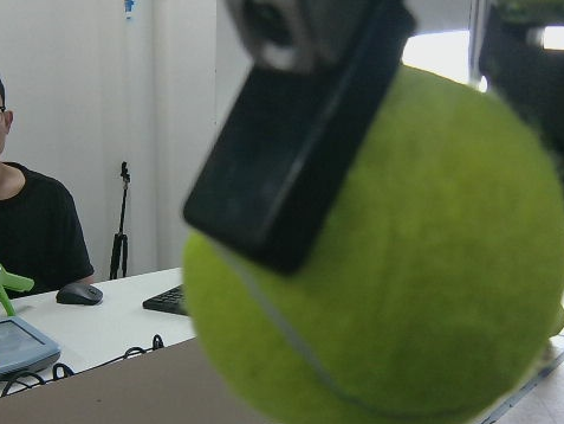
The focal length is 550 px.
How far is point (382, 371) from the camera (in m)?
0.109
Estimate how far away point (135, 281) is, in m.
1.466
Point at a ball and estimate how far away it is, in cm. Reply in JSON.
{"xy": [419, 312], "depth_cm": 10.4}
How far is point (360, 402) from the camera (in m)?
0.114
